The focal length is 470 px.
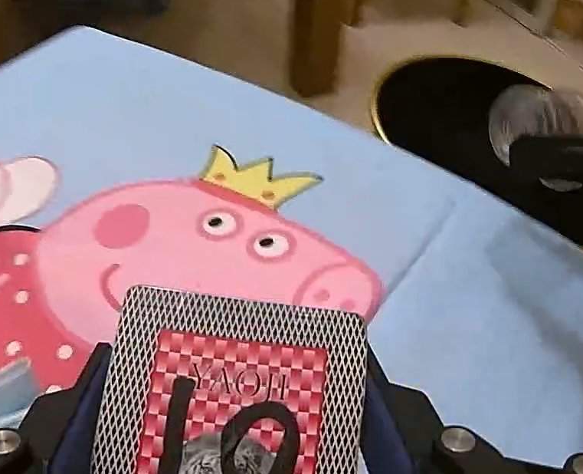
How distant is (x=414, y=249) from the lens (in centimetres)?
22.0

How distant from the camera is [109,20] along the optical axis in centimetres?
133.5

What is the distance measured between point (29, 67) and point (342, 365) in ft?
1.09

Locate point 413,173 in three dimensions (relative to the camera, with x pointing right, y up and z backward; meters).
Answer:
(0.069, 0.035, -0.255)

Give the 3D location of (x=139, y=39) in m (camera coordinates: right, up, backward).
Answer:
(-0.437, 0.587, -1.250)

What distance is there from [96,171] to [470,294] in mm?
202

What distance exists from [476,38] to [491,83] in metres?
1.20

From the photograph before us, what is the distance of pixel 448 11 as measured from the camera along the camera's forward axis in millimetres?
1530

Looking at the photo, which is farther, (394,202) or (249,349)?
(394,202)

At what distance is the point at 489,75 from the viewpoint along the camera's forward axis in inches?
16.29

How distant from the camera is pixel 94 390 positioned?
0.303ft

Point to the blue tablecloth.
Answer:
[148, 119]

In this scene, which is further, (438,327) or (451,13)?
(451,13)

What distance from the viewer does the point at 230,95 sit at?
0.29 meters

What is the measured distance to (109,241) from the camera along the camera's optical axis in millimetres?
209

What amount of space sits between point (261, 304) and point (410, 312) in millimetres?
106

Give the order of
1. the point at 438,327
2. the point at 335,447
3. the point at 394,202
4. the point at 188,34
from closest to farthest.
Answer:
1. the point at 335,447
2. the point at 438,327
3. the point at 394,202
4. the point at 188,34

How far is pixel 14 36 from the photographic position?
1270 millimetres
